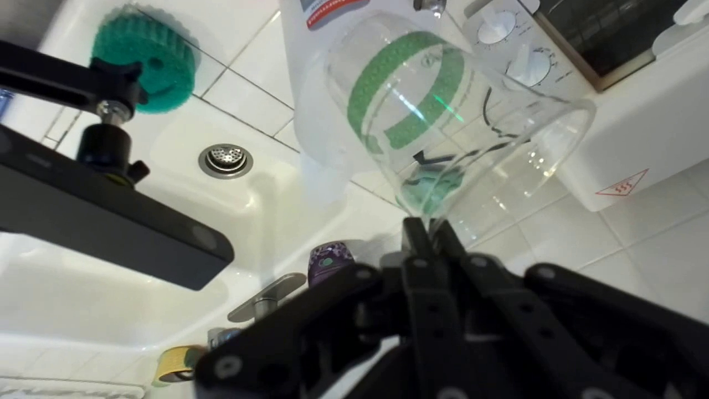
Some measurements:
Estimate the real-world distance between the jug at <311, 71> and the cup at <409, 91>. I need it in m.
0.124 m

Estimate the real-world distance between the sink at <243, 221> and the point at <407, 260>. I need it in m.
0.891 m

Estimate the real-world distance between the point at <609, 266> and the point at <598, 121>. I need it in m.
0.289 m

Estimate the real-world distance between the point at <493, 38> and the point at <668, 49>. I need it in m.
0.156 m

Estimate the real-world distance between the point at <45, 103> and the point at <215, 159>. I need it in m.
0.385 m

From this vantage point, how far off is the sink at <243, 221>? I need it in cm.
97.3 cm

